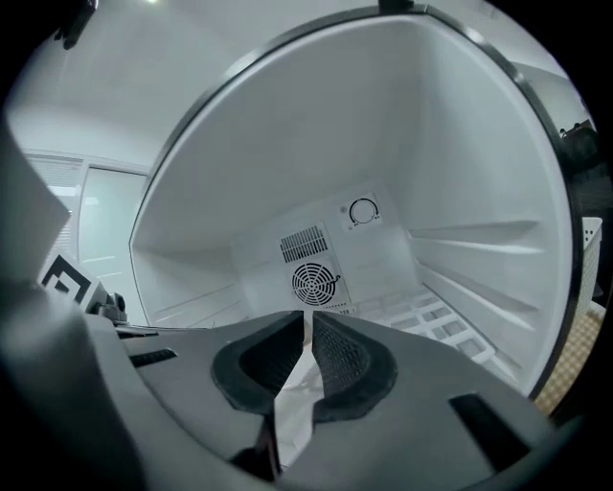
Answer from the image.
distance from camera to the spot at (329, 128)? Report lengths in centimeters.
8.9 centimeters.
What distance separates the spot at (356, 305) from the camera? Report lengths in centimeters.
23.2 centimeters.
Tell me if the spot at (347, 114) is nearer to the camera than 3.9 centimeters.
No.
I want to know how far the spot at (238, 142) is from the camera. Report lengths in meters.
0.080 meters.
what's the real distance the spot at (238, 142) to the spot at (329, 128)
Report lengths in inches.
2.5 inches.
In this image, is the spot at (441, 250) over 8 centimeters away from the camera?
Yes.
